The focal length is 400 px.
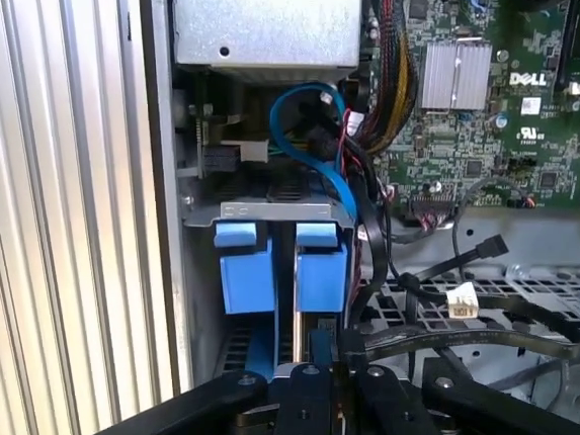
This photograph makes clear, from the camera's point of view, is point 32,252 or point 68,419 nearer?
point 32,252

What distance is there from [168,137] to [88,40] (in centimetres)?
20.6

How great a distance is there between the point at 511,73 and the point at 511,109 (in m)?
0.03

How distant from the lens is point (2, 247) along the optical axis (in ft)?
1.08

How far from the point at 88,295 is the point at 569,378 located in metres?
0.35

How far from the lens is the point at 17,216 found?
12.65 inches

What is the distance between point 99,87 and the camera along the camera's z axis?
0.975ft

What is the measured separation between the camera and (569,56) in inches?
10.23

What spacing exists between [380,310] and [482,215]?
11.8cm

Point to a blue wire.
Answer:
(302,137)

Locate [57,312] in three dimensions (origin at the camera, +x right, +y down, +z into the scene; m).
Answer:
(-0.198, 0.081, 0.343)

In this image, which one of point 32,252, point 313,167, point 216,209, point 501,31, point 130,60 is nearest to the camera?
point 216,209

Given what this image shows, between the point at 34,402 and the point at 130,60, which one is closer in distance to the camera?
the point at 130,60

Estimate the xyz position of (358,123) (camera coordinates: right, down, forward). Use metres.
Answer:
(0.042, -0.057, 0.243)

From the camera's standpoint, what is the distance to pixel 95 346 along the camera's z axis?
1.155ft

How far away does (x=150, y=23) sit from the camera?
13.0 cm

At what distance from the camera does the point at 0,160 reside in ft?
1.02

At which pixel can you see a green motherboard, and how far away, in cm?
(484, 127), 28.1 cm

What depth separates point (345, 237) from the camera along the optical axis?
0.550 ft
